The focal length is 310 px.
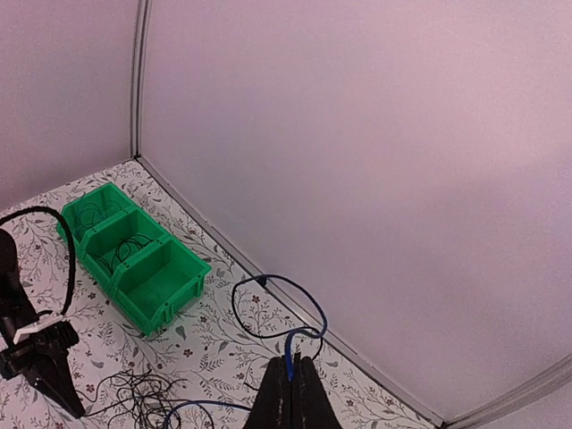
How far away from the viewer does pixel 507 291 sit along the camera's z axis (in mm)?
361

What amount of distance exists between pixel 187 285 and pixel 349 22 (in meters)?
0.516

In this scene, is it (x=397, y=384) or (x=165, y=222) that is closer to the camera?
(x=397, y=384)

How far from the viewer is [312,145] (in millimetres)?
498

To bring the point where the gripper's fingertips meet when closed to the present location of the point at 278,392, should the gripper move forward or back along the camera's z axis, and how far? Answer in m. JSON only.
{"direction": "back", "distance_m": 0.023}

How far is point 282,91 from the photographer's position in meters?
0.492

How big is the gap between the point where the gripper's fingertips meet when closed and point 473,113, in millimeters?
366

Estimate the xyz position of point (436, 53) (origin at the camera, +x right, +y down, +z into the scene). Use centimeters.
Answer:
(18.8, -20.1, 31.6)

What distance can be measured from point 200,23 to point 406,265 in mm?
627

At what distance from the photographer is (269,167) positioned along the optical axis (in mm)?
579

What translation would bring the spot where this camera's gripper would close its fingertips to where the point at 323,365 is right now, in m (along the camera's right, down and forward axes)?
(0.071, 0.259, 0.470)

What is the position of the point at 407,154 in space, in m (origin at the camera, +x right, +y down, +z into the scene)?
(0.168, -0.082, 0.399)

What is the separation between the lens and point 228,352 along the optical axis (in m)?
0.536

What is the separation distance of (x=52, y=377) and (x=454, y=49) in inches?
23.52

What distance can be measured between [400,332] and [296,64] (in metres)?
0.512

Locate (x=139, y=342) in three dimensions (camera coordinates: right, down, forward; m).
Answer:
(-0.278, 0.246, 0.494)

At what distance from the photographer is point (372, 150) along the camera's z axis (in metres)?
0.432

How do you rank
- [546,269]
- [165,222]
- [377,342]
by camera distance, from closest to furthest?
[546,269]
[377,342]
[165,222]

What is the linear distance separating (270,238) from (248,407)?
13.80 inches

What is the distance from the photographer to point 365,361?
0.603 meters

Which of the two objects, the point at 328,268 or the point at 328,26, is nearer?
the point at 328,26

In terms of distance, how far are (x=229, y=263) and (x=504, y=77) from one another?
64.6 centimetres

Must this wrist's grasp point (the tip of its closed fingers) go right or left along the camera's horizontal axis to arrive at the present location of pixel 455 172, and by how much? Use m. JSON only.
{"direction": "right", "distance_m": 0.223}

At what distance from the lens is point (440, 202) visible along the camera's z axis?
1.286ft

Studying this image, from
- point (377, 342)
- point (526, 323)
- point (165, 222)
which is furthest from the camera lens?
point (165, 222)

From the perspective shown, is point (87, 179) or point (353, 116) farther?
point (87, 179)

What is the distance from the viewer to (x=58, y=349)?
0.659ft
